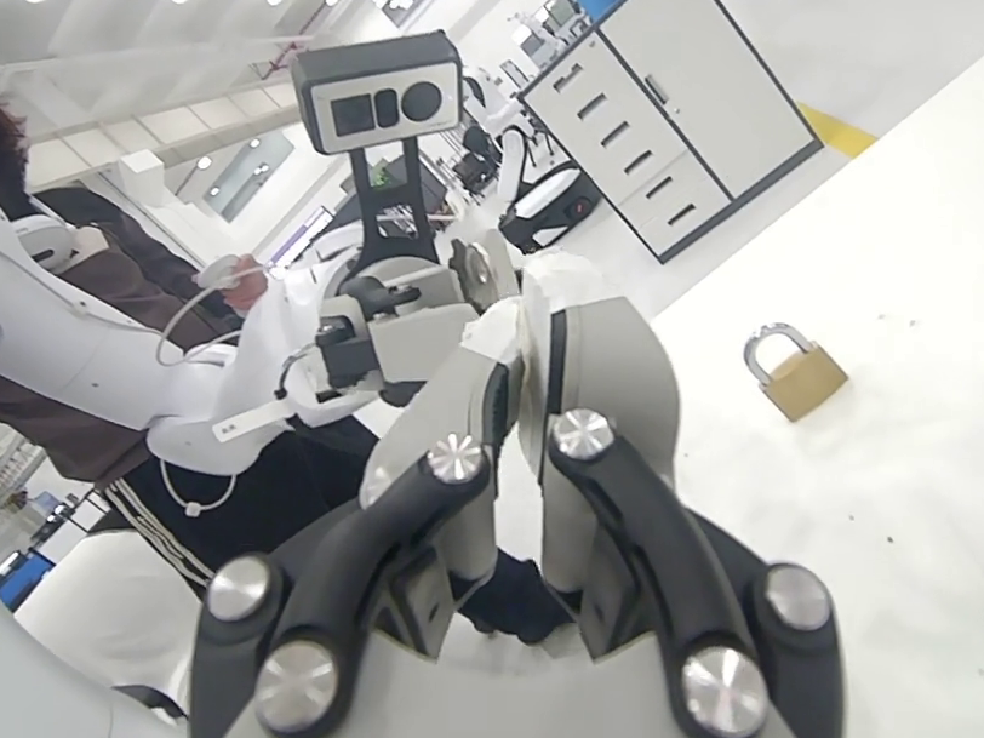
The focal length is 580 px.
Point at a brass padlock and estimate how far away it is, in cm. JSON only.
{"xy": [802, 382], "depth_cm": 34.9}
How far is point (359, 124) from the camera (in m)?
0.229
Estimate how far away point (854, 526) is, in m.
0.279
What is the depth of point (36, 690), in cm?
31.1
